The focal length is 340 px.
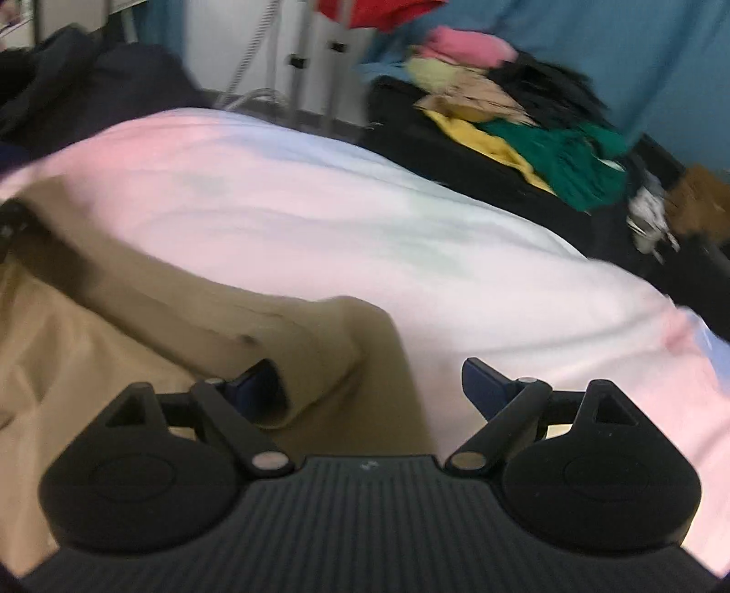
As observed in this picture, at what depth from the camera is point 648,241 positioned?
0.707 meters

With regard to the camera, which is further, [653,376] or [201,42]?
[201,42]

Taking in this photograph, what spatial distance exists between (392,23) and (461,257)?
0.790m

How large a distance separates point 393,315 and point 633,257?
852 millimetres

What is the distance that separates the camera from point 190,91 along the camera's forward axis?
29.1 cm

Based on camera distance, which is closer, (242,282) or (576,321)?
(242,282)

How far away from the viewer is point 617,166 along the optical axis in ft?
2.071

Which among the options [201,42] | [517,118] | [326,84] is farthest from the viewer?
[201,42]

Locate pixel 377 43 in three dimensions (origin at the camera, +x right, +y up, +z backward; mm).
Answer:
(24, 758, -867)

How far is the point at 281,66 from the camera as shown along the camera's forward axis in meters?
1.153

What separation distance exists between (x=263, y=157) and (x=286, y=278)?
0.125 metres

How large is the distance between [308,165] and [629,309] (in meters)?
0.328

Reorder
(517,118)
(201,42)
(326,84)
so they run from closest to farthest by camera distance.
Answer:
(517,118) < (326,84) < (201,42)

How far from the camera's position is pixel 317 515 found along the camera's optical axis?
0.150ft

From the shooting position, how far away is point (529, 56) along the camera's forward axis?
2.550 feet

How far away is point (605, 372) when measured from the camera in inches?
8.06

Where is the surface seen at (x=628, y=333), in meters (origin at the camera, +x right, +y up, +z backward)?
(0.232, -0.045, -0.236)

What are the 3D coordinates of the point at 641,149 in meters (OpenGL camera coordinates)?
(1.061, 0.525, -0.923)

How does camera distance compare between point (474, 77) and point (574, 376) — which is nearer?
point (574, 376)

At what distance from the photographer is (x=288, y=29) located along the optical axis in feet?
3.371

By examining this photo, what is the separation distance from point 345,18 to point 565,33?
0.736 m

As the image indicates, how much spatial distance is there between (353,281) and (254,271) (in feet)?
0.208

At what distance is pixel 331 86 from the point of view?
0.858 metres
